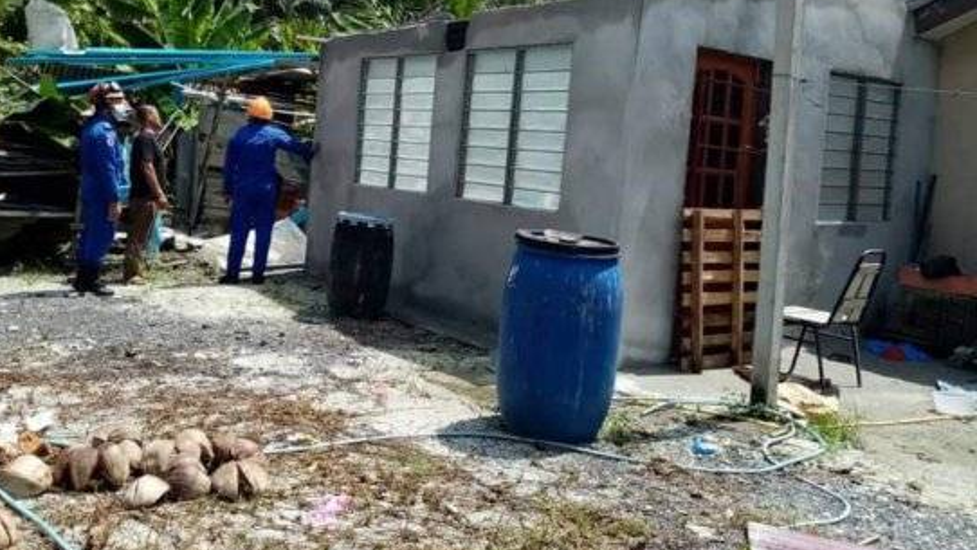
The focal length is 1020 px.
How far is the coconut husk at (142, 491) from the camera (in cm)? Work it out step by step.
Edge pixels: (121, 491), (169, 491)
Physical size: about 19.7 cm
Size in pixels = 169 - 121 = 48 px
Distance = focal length * physical size / size in pixels = 1020 * 19.7 / 48 = 418.6 cm
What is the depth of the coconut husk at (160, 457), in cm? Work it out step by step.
Edge pixels: (159, 438), (159, 475)
Physical size: about 16.0 cm
Size in pixels = 475 - 438 = 37 px
Distance = focal length * physical size / size in pixels = 1020 * 16.0 / 37 = 441.1 cm
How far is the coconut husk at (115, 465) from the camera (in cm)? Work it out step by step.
Edge pixels: (115, 443), (115, 489)
Physical size: about 19.5 cm
Size in pixels = 489 - 443 = 46 px
Distance = focal length * physical size / size in pixels = 1020 * 19.5 / 46 = 432.4 cm
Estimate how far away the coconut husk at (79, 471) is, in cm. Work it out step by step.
Edge pixels: (82, 445), (82, 491)
Physical size: about 19.6 cm
Size in pixels = 491 - 445 = 46 px
Distance = focal length * physical size / size in pixels = 1020 * 19.6 / 46 = 434.6 cm
